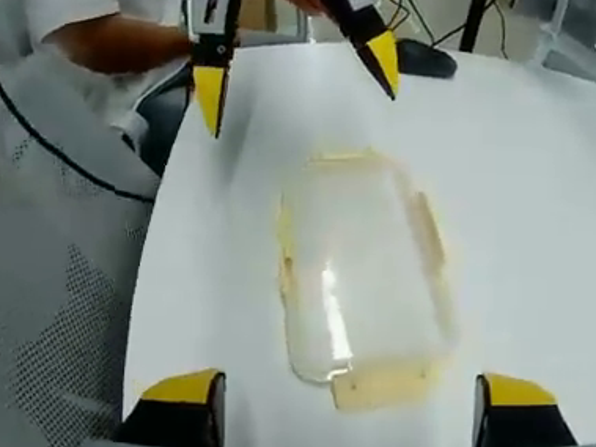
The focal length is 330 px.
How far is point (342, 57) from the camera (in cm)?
41.7
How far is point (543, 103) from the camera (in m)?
0.40
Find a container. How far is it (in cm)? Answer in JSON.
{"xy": [357, 277], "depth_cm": 22.5}
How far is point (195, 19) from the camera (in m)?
0.18
